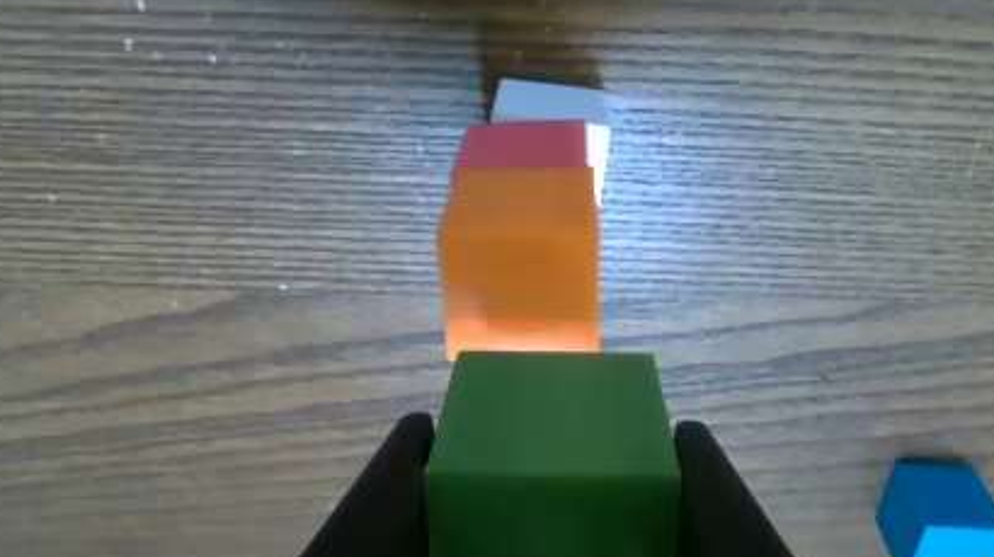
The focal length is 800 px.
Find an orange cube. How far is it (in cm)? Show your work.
Position in the image: (522, 216)
Edge pixels: (440, 263), (597, 263)
Apparent span = 597 - 440 = 157 px
Physical span ≈ 2.6 cm
Depth = focal length · physical span / apparent span = 800 · 2.6 / 157 = 13.2 cm
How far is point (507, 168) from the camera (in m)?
0.149
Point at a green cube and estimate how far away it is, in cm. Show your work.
Position in the image: (553, 471)
Edge pixels: (427, 501), (677, 501)
Apparent span = 677 - 427 = 250 px
Physical span ≈ 2.6 cm
Depth = focal length · physical span / apparent span = 800 · 2.6 / 250 = 8.3 cm
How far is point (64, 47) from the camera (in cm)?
19.2
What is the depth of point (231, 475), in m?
0.252
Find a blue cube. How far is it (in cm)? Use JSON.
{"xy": [946, 531], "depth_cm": 22.2}
